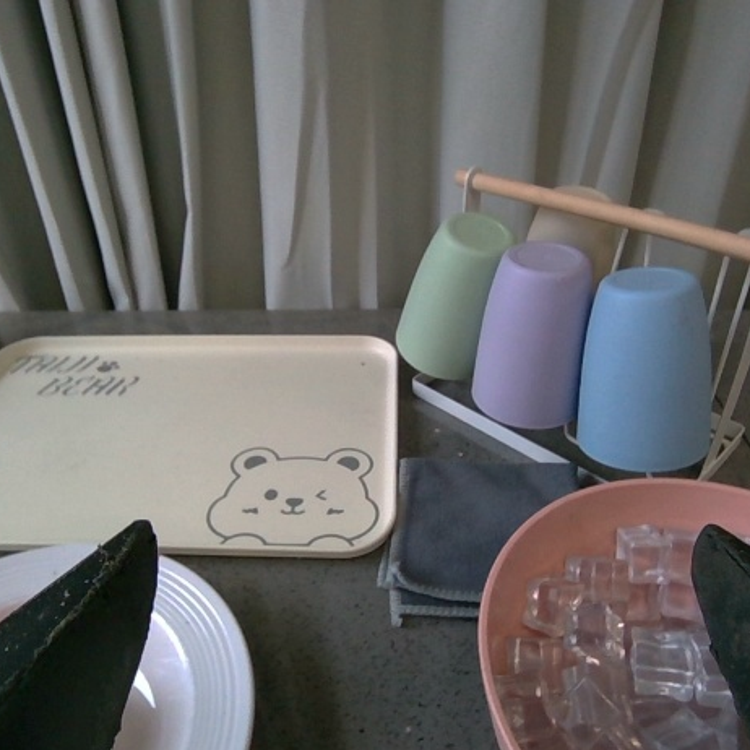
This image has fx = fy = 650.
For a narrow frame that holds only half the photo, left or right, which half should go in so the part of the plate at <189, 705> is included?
Left.

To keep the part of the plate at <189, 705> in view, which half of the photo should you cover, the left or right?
Right.

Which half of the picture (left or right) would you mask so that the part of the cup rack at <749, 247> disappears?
Right.

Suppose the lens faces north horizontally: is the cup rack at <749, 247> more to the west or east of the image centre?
East.

